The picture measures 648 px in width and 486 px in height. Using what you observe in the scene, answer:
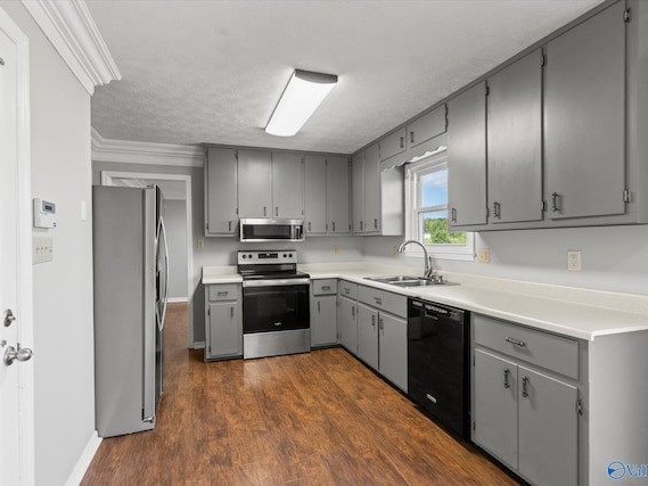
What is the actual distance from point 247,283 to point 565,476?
9.32 ft

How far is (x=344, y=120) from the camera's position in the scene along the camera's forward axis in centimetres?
315

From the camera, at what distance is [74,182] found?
183 centimetres

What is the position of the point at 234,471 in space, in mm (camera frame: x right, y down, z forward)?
(-498, 1261, 1844)

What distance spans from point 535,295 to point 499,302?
349mm

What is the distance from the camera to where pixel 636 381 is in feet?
5.02

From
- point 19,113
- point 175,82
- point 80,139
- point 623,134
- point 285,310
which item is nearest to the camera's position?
point 19,113

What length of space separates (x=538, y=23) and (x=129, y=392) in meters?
3.23

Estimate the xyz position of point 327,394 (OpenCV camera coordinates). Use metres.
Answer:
(0.02, 1.24, 2.77)

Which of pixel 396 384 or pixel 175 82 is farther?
pixel 396 384

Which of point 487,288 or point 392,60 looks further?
point 487,288

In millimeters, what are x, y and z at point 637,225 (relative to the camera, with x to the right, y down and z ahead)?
(1595, -87, 1786)

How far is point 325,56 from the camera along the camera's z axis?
205 centimetres

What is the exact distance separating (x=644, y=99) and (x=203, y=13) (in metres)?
2.06

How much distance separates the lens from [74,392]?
1.79 metres

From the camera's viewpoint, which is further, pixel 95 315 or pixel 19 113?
pixel 95 315

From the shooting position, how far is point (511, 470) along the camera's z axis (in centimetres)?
180

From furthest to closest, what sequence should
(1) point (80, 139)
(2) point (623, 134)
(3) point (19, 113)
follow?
(1) point (80, 139) > (2) point (623, 134) > (3) point (19, 113)

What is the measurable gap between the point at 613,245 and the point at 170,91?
299 centimetres

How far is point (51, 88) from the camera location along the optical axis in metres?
1.57

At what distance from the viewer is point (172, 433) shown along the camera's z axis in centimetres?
222

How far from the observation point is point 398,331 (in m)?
2.80

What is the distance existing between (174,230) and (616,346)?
7411 mm
